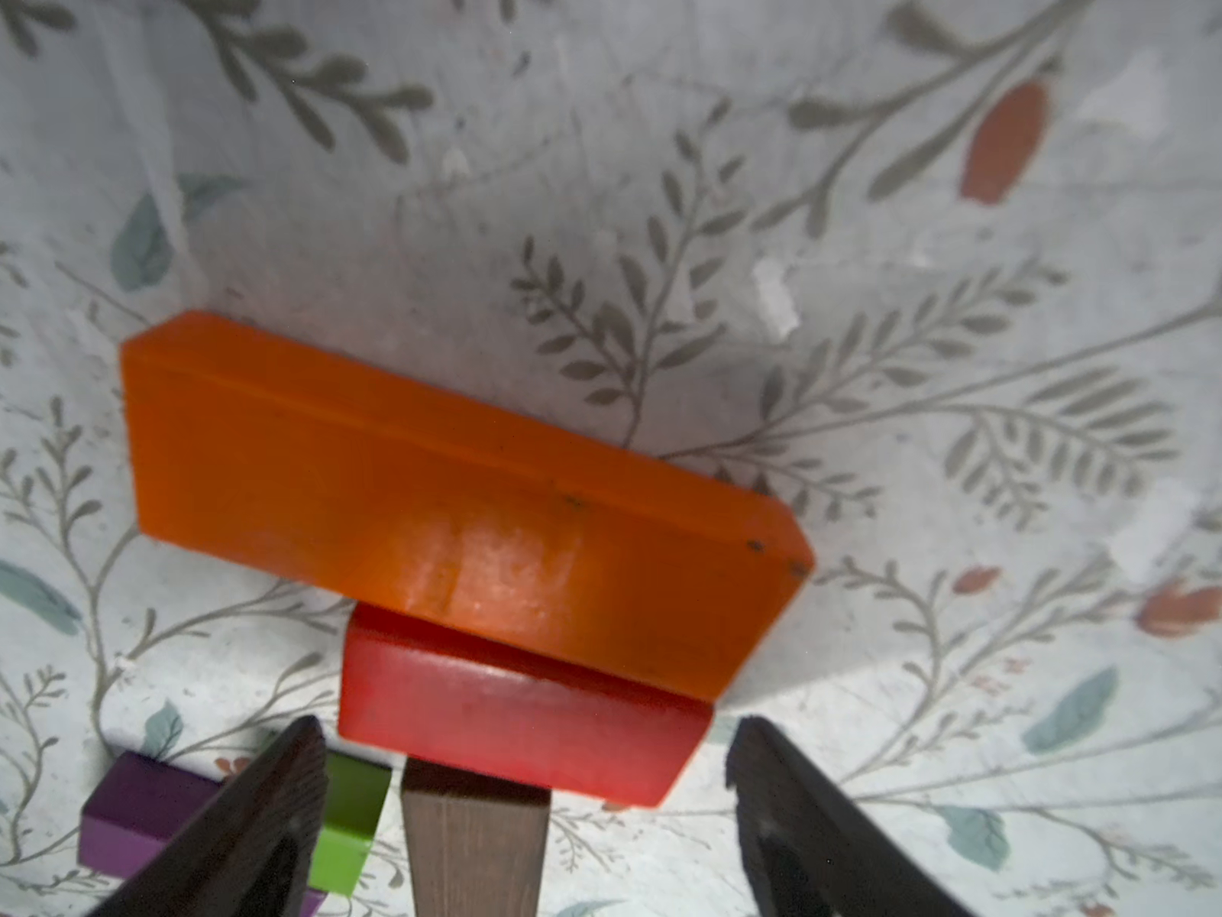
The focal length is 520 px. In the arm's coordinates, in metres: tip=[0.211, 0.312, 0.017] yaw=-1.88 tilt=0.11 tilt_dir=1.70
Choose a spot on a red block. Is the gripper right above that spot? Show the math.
Red block: at (515, 714)
Going straight down, the gripper lands at: (541, 743)
Offset right in the image ≈ -0.004 m
Offset up in the image ≈ 0.013 m
Image right, in the arm's axes = (cos(yaw), sin(yaw)) = (cos(-1.88), sin(-1.88)) = (-0.304, -0.953)
Image up, in the arm's axes = (-sin(yaw), cos(yaw)) = (0.953, -0.304)
Move = offset right · image right + offset up · image up = -0.004 · (-0.304, -0.953) + 0.013 · (0.953, -0.304) = (0.014, 0.000) m
Goal = tip + move = (0.211, 0.312) + (0.014, 0.000) = (0.225, 0.312) m
Distance to move = √(0.014² + 0.000²) = 0.014 m
Lined up (within 0.02 m)? 0.014 < 0.02, so yes
